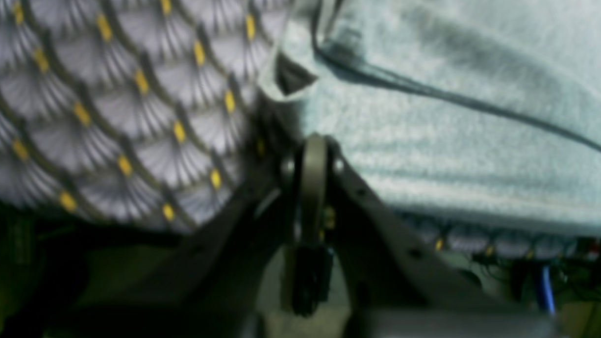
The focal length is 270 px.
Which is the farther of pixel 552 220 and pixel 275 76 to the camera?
pixel 552 220

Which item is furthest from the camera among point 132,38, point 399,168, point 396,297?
point 399,168

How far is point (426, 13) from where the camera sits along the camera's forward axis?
0.484ft

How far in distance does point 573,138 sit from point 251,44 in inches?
8.46

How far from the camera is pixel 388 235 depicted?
0.068 metres

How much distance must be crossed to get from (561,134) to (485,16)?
3.65 inches

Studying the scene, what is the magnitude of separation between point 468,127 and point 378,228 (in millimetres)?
128

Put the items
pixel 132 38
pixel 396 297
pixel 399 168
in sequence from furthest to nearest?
pixel 399 168
pixel 132 38
pixel 396 297

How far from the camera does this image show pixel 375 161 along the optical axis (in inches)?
5.92

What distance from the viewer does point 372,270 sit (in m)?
0.074

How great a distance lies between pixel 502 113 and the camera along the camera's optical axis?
16.3 cm

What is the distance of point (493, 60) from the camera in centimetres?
15.6

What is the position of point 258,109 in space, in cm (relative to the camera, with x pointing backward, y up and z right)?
(-14.1, 3.2, -2.2)

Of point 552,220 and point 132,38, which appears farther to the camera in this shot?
point 552,220

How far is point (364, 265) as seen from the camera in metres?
0.079

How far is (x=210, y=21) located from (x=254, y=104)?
0.043 meters

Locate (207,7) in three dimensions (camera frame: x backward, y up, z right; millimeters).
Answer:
(-126, 77, -44)

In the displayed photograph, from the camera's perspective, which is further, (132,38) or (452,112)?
(452,112)

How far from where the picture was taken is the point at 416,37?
149mm

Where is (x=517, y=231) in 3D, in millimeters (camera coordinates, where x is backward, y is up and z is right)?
(-177, -42, 147)

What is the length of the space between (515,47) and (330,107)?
121mm

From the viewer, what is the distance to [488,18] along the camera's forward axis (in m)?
0.159

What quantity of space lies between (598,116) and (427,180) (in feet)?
0.440
